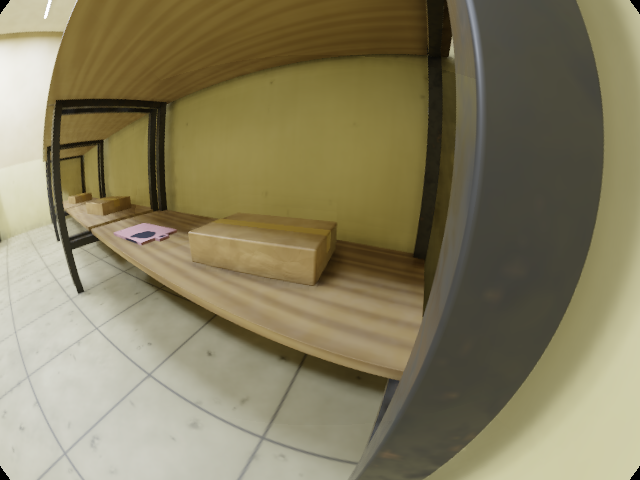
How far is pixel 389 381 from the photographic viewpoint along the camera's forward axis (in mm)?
247

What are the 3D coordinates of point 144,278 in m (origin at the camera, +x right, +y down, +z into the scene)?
(-0.791, 0.174, 0.851)

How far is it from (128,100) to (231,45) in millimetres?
672

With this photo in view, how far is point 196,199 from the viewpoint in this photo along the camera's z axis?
985mm

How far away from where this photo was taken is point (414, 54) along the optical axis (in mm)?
478

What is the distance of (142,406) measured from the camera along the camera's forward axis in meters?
0.323

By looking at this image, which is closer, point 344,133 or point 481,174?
point 481,174

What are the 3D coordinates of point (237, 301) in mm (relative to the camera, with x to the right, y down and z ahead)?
(-137, 102, 368)

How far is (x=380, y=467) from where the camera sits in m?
0.078

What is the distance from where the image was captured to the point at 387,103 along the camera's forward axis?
56.9 centimetres

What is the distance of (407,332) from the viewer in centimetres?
30.9

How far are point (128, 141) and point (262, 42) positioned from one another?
56.26 inches

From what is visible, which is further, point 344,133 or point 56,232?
point 56,232

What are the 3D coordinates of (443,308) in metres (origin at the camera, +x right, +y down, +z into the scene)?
(0.030, 0.016, 0.050)

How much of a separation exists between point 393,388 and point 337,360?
0.080m

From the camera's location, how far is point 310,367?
1.736 ft

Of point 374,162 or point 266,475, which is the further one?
point 374,162

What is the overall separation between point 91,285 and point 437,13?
1476 mm

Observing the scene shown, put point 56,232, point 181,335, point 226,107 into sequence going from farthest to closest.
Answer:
point 56,232, point 226,107, point 181,335

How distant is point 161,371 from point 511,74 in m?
0.700

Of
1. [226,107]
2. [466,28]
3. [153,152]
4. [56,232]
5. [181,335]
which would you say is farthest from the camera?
[56,232]

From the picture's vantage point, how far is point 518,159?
3.3 cm

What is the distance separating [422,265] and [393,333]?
0.285 metres
